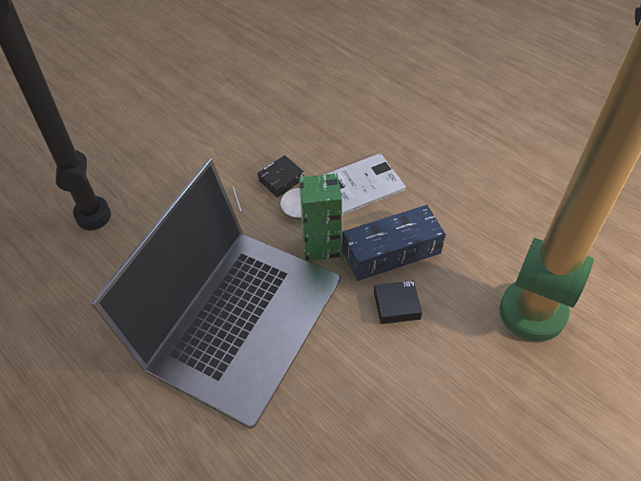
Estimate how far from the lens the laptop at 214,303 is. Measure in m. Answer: 1.27 m.
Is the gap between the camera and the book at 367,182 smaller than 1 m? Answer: No.
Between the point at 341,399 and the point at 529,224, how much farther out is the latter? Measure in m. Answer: 0.22 m.
